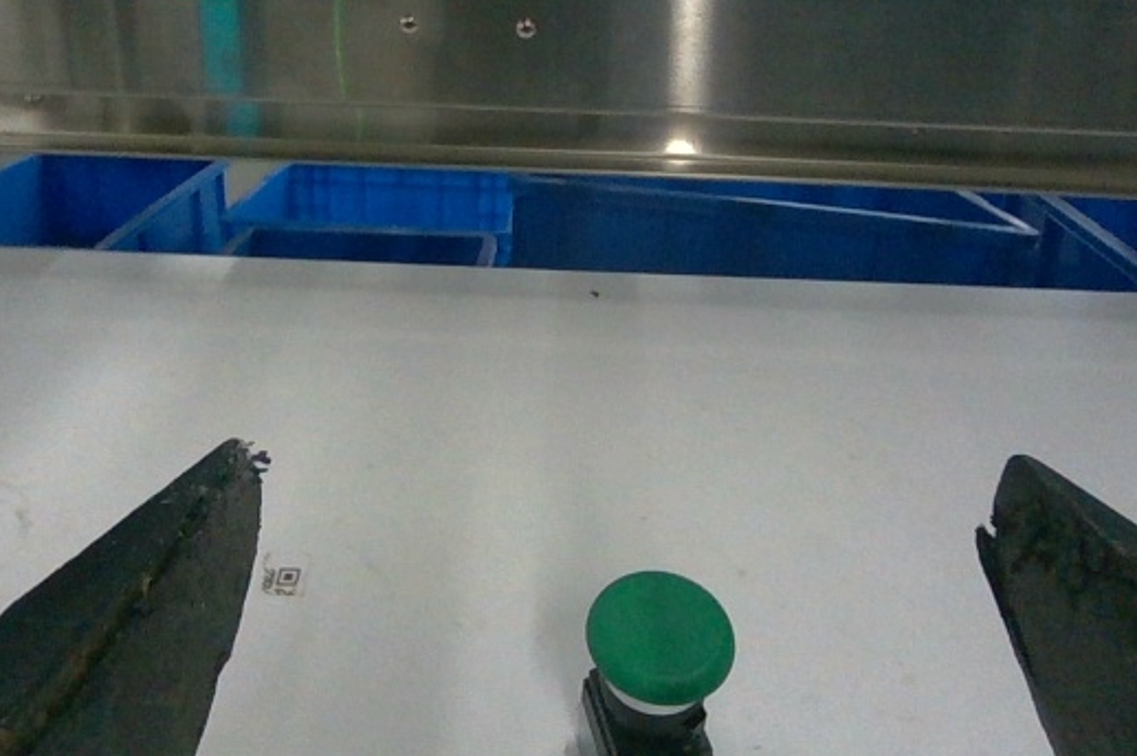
Measure the width of the green button from the image. Measure in cm. Answer in JSON.
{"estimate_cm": 3.7}
the depth at the green button in cm? Answer in JSON.
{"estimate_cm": 22.6}
